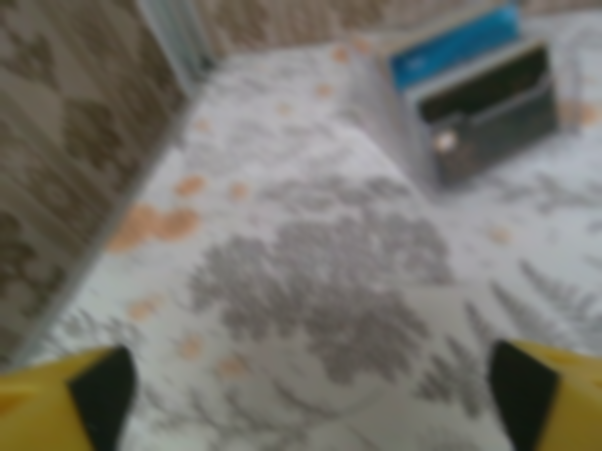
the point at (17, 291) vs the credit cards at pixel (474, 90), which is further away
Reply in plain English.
That would be the point at (17, 291).
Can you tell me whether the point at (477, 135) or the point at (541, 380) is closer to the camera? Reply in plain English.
Going with the point at (541, 380).
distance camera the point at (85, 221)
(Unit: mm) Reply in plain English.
The depth is 344 millimeters.
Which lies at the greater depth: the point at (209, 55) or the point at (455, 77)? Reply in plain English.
The point at (209, 55) lies farther out.
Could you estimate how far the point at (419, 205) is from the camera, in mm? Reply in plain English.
The camera is 227 millimeters from the point at (419, 205).
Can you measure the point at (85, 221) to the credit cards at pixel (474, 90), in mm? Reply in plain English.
approx 342 millimeters
